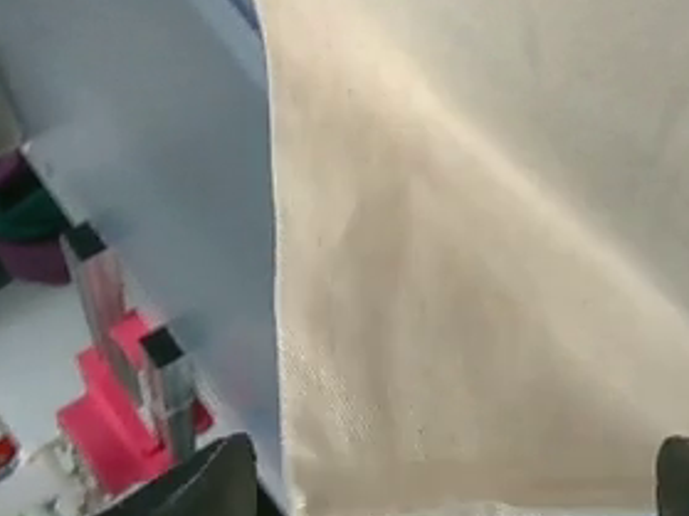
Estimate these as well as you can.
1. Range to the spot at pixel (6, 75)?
Approximately 30.4in.
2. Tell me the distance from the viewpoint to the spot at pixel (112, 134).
Approximately 23.7in.
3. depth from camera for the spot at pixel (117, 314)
Approximately 34.3in.
